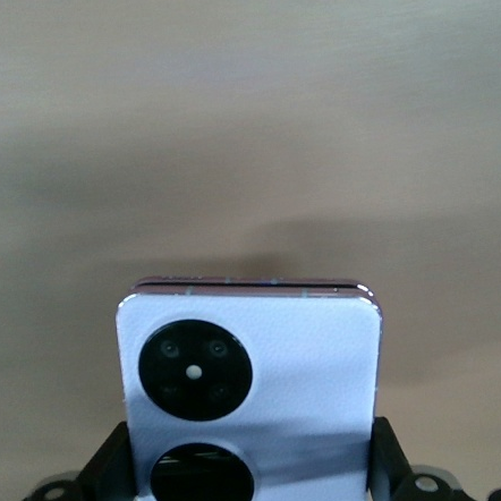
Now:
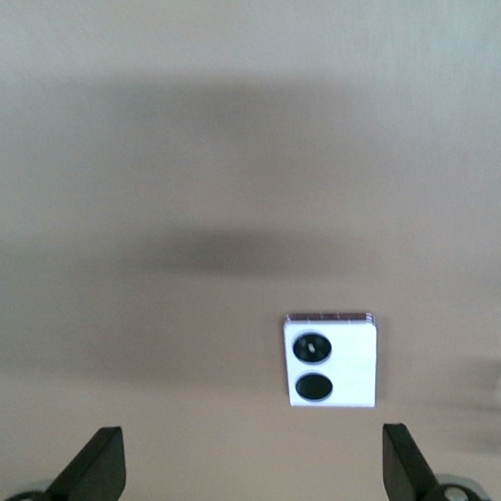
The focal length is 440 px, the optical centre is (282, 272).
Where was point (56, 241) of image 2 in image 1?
[190, 202]
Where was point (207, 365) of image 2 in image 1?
[497, 355]
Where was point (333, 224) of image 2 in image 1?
out of view
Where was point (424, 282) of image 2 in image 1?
out of view
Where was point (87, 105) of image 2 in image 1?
out of view
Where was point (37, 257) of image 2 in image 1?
[156, 248]
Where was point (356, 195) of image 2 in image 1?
out of view
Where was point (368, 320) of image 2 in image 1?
out of view
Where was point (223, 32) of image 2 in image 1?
out of view
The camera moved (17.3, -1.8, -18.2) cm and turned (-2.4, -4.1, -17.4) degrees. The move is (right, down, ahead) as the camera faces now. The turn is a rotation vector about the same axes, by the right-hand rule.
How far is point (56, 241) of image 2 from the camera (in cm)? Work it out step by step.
In image 1: (190, 202)
Lens distortion: small
Without the rotation = (190, 202) rotated by (2.4, 4.1, 17.4) degrees = (249, 164)
Parallax in x = 249 - 56 = 193 px
Pixels from centre = 249 - 282 = -33 px
Depth = (focal length * move right - pixels from centre * move ahead) / parallax = (440 * 17.3 - (-33) * (-18.2)) / 193 = (7612 - 600.6) / 193 = 7011.4 / 193 = 36.3 cm
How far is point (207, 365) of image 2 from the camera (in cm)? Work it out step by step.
In image 1: (497, 355)
Lens distortion: small
Without the rotation = (497, 355) rotated by (2.4, 4.1, 17.4) degrees = (501, 406)
Parallax in x = 501 - 207 = 294 px
Pixels from centre = 501 - 282 = 219 px
Depth = (focal length * move right - pixels from centre * move ahead) / parallax = (440 * 17.3 - 219 * (-18.2)) / 294 = (7612 - (-3985.8)) / 294 = 11597.8 / 294 = 39.4 cm
